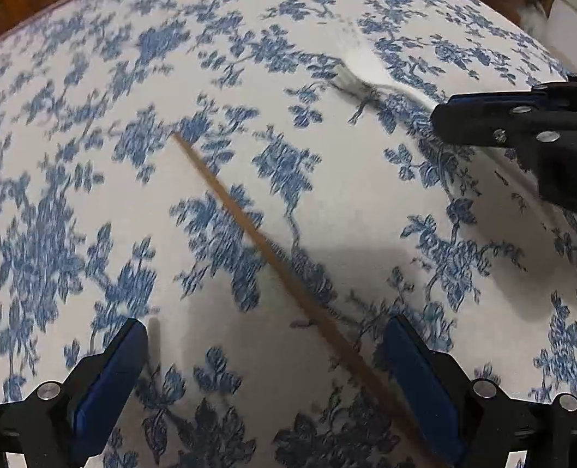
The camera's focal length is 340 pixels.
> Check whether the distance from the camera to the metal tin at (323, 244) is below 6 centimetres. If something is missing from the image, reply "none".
none
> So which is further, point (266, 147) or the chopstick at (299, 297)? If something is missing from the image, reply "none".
point (266, 147)
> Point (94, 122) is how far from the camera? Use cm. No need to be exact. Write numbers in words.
eighteen centimetres
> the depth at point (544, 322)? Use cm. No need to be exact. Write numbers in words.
twelve centimetres
